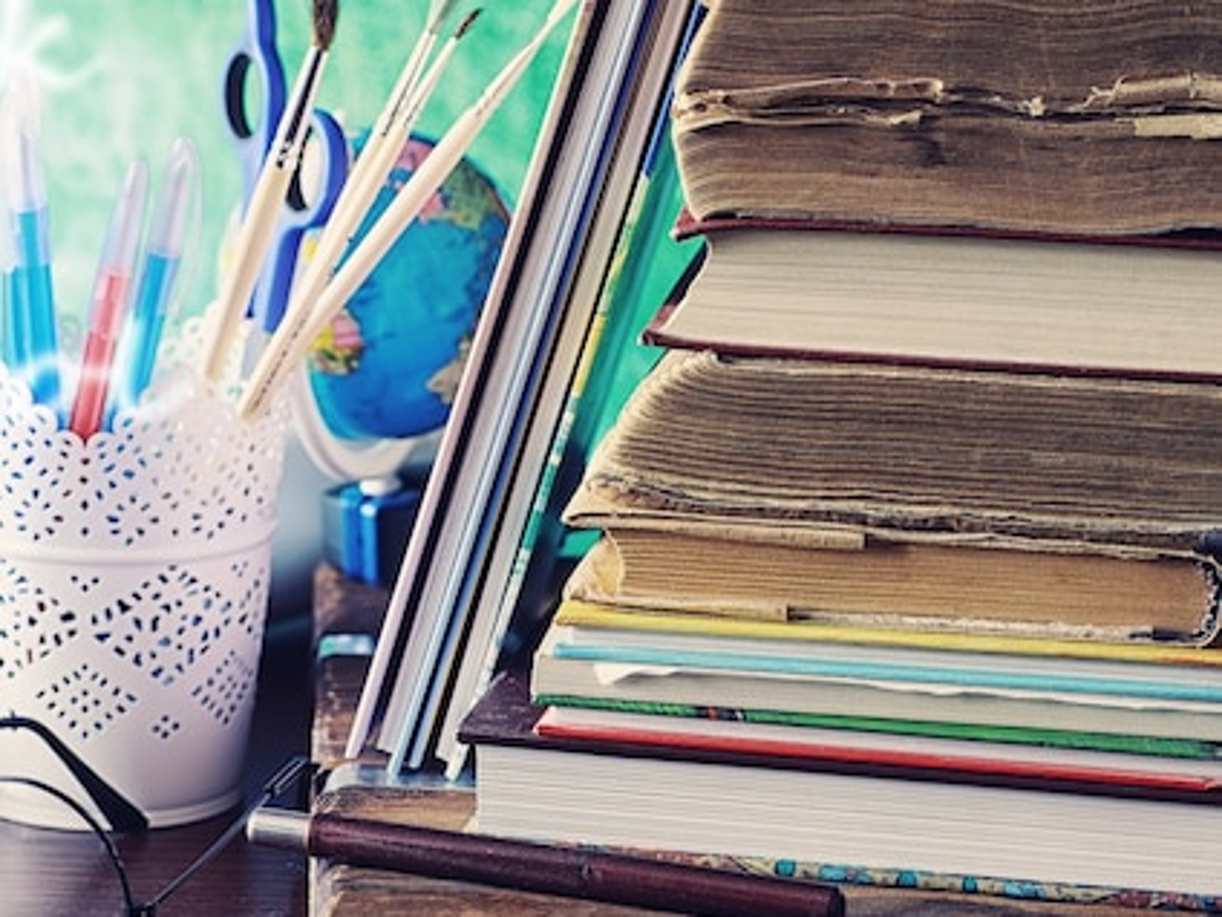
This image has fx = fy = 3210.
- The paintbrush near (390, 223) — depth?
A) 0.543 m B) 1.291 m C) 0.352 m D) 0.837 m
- D) 0.837 m
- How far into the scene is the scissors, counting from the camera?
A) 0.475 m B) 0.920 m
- B) 0.920 m
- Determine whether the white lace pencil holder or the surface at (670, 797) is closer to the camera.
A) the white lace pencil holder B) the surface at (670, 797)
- B) the surface at (670, 797)
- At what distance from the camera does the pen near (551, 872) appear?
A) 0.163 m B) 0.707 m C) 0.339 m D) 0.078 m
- B) 0.707 m
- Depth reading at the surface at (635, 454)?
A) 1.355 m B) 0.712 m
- B) 0.712 m
